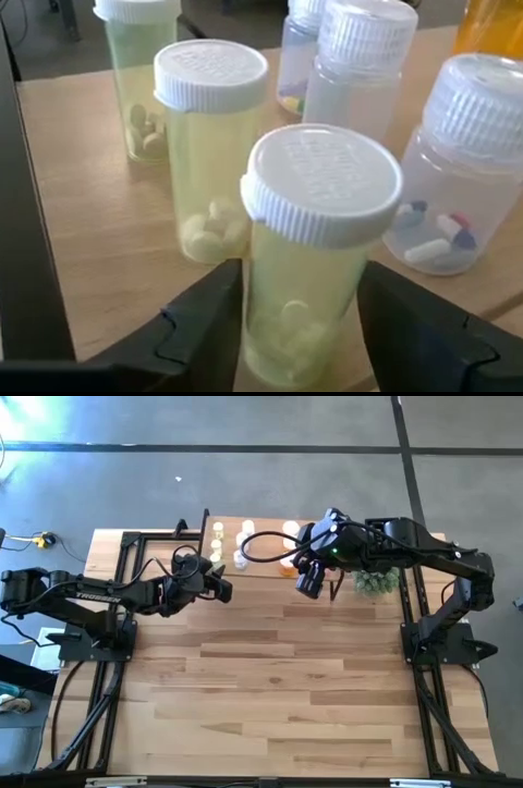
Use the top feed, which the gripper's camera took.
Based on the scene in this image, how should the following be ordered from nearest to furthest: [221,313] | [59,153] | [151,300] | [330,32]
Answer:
[221,313] → [151,300] → [330,32] → [59,153]

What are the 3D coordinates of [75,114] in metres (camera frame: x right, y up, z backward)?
(-0.084, 0.037, -0.193)

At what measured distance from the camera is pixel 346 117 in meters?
0.154

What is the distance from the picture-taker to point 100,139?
0.180 meters

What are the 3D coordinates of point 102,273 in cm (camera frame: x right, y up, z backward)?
(-4.8, -2.4, -12.7)

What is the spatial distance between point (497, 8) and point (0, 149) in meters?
0.238

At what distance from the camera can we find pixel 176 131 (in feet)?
0.343

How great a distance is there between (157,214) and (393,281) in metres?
0.088

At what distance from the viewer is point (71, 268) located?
12.7cm

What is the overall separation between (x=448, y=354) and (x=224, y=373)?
0.041 metres

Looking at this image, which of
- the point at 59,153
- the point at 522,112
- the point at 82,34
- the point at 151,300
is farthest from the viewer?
the point at 82,34

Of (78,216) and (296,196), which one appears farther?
(78,216)

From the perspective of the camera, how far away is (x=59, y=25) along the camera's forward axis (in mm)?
2738

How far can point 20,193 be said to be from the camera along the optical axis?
10.7 centimetres

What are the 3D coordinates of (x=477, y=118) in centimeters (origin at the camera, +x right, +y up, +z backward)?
(5.2, 1.9, -10.0)

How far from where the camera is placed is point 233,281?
9.0cm

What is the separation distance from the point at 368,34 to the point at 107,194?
10.5 cm

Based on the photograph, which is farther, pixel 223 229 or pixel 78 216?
pixel 78 216

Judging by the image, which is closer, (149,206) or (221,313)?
(221,313)

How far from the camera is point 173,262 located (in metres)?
0.132

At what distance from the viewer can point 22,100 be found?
0.650 ft

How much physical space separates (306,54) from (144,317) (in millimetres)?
128
